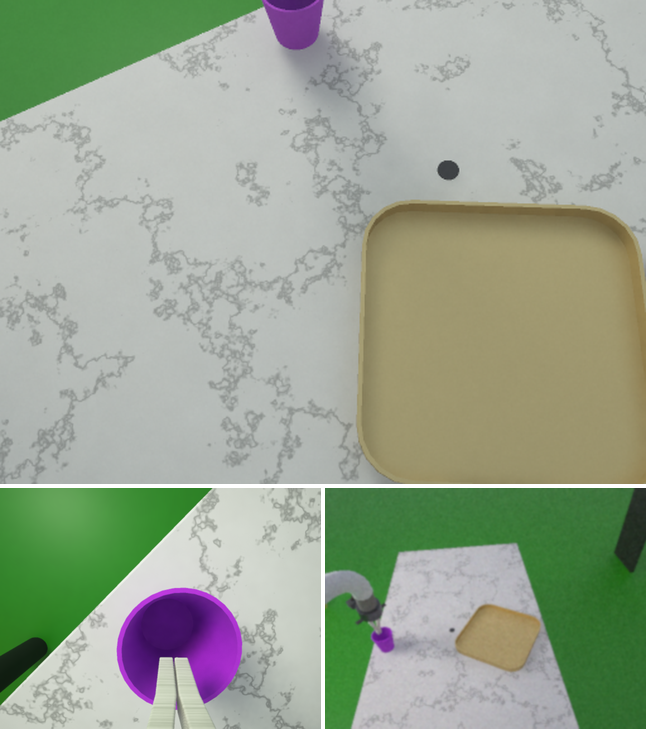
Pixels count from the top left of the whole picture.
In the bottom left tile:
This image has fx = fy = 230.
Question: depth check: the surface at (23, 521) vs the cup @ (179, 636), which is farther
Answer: The surface at (23, 521) lies farther out.

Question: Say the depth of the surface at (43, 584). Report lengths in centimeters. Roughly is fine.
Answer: The depth is 92 cm.

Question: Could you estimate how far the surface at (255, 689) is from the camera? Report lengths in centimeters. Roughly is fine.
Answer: About 24 cm.

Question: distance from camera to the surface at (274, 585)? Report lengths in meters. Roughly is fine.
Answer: 0.23 m or so.

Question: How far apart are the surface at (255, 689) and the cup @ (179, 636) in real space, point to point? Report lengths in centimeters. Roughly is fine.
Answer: Straight line: 10 cm.

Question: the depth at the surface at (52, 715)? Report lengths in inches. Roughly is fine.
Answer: About 9 in from the camera.

